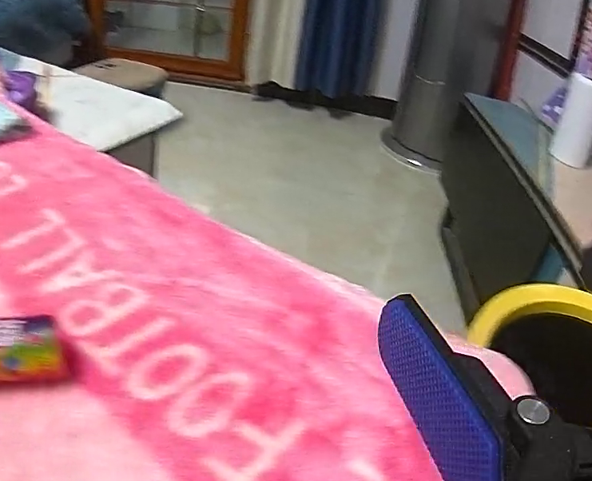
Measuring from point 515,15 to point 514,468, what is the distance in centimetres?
205.2

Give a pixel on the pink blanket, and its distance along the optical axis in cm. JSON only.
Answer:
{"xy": [174, 466], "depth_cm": 20.2}

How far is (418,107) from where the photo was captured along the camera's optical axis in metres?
1.83

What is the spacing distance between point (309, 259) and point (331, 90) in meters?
1.02

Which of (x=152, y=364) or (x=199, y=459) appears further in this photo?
(x=152, y=364)

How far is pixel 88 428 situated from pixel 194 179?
53.39 inches

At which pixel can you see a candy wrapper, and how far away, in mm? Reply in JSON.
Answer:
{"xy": [21, 351], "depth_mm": 201}

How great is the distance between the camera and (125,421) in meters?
0.21

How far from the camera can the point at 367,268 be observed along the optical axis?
1323mm

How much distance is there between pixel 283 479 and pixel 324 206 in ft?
4.42

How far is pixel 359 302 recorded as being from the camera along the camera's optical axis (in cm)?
32.4

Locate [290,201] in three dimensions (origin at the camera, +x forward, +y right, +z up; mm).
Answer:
(1515, -17, 119)

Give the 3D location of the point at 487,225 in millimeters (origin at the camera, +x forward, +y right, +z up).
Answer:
(1098, 455, 22)

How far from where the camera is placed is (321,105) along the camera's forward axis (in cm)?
223.8

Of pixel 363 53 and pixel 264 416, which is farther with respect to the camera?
pixel 363 53

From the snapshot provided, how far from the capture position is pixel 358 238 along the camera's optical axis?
1424 mm

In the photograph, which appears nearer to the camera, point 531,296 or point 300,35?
point 531,296

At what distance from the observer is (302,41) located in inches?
76.16

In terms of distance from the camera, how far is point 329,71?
2007 mm
